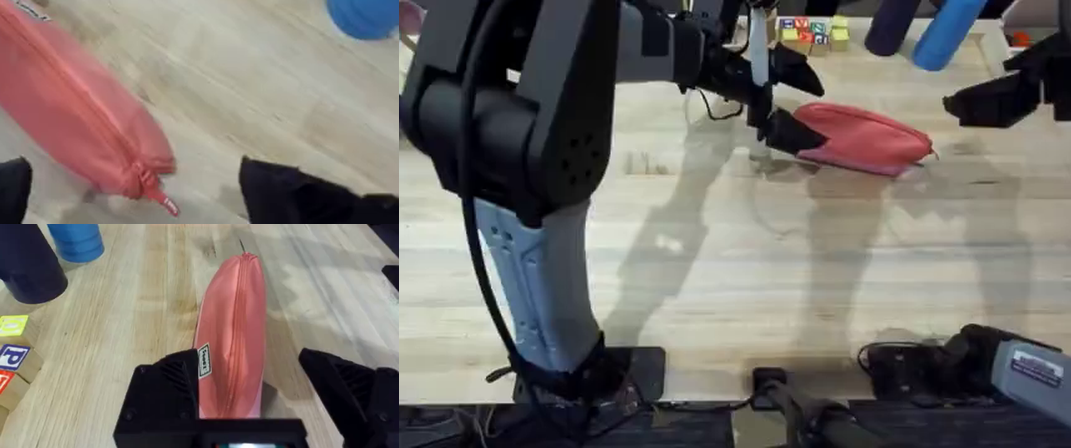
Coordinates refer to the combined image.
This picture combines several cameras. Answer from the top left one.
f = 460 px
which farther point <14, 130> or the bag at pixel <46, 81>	point <14, 130>
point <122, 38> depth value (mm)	417
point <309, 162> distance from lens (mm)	436
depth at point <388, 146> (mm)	456
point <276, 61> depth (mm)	446
